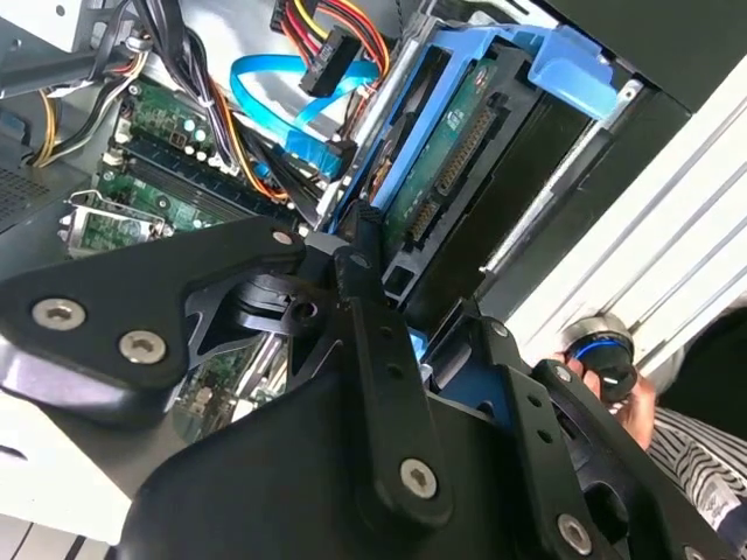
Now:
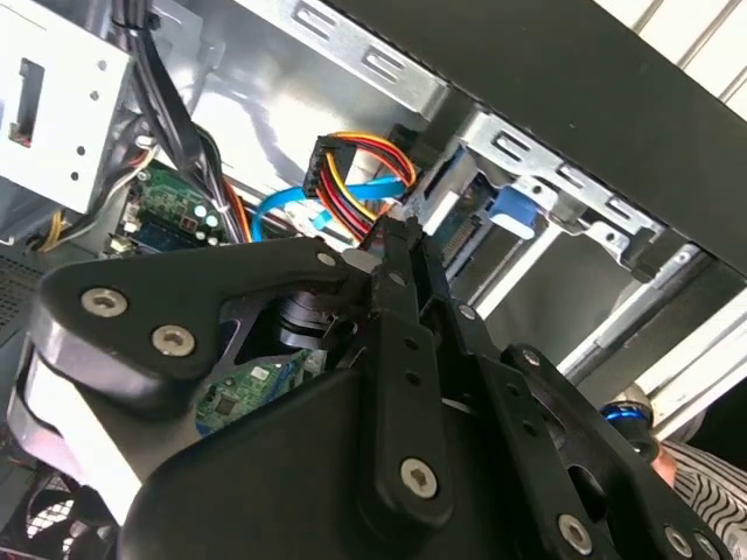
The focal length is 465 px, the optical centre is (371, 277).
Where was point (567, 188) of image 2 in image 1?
[515, 16]
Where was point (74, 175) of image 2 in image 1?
[59, 9]
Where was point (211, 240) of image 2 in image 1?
[200, 155]
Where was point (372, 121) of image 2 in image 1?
hidden
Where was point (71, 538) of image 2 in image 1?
hidden
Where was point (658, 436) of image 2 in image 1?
[640, 372]
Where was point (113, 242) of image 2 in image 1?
[106, 156]
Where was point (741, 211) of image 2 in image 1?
[678, 36]
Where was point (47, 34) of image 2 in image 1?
out of view
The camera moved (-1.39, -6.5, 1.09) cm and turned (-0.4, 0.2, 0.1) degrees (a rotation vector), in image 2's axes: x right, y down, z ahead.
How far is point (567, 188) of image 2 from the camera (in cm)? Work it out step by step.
Same point in image 1: (515, 16)
Lens distortion: small
With the camera's turn undone = (515, 16) rotated by (0.4, -0.2, -0.1) degrees = (513, 12)
Parallax in y = 12 − 188 = -176 px
Pixels from centre = 12 − 277 = -265 px
Depth = (focal length × move down − pixels from centre × move ahead) / parallax = (465 × (-6.5) − (-265) × 1.09) / (-176) = (-3022.5 − (-288.85)) / (-176) = -2733.65 / (-176) = 15.5 cm
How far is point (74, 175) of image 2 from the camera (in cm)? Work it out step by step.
Same point in image 1: (59, 9)
Lens distortion: small
With the camera's turn undone = (59, 9) rotated by (0.4, -0.2, -0.1) degrees = (55, 5)
Parallax in y = 5 − 175 = -170 px
Pixels from centre = 5 − 277 = -272 px
Depth = (focal length × move down − pixels from centre × move ahead) / parallax = (465 × (-6.5) − (-272) × 1.09) / (-170) = (-3022.5 − (-296.48)) / (-170) = -2726.02 / (-170) = 16.0 cm
